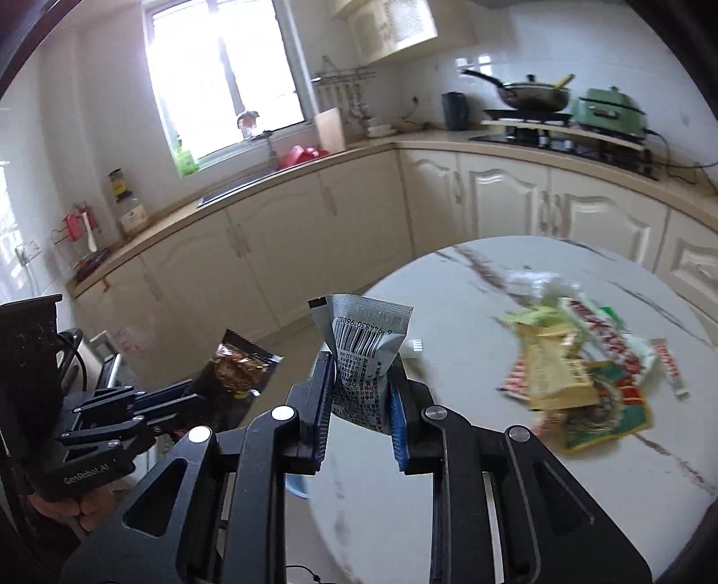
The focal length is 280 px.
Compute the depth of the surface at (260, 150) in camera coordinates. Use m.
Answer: 1.469 meters
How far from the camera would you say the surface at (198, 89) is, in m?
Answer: 1.203 meters
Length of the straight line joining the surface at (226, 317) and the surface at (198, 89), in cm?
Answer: 145.7 centimeters
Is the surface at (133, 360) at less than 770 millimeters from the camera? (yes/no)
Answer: No
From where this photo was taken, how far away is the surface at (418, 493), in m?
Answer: 0.171 meters
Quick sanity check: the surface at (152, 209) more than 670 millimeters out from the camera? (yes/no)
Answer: Yes
